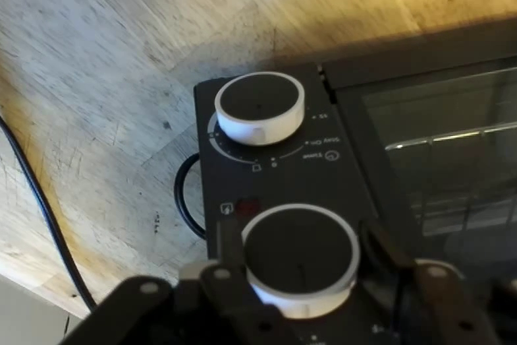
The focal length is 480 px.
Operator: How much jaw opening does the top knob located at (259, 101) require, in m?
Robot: 0.039 m
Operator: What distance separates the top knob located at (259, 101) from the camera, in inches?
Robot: 8.5 in
